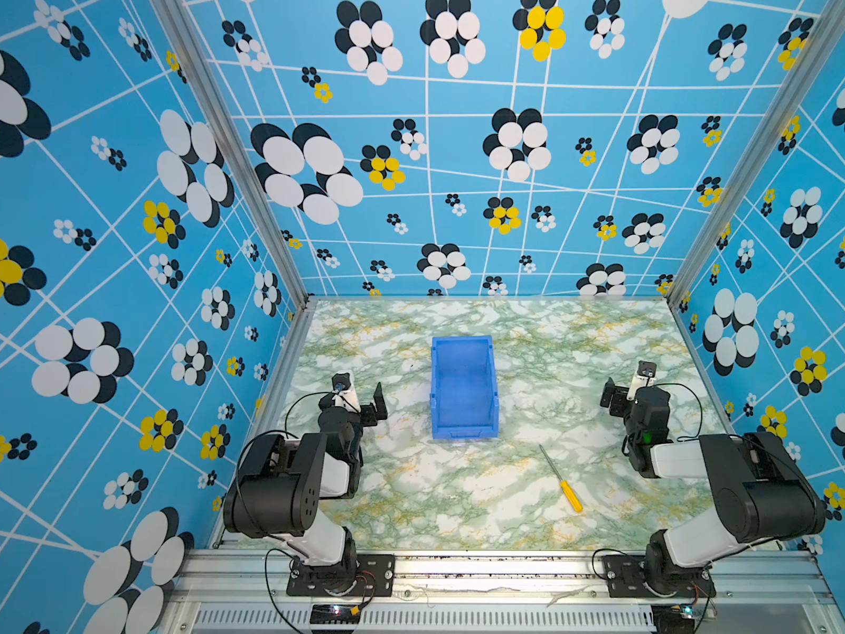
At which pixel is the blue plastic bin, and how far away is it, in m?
(463, 384), 1.027 m
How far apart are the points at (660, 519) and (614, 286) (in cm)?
68.5
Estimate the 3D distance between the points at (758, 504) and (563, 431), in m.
0.504
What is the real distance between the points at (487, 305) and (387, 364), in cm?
36.1
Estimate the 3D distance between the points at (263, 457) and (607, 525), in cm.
68.0
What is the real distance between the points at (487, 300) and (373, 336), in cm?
37.0
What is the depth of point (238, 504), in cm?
45.2
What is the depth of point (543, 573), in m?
0.765
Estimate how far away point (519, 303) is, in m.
1.216
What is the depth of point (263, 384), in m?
1.065
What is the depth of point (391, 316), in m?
1.184
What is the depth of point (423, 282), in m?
1.224
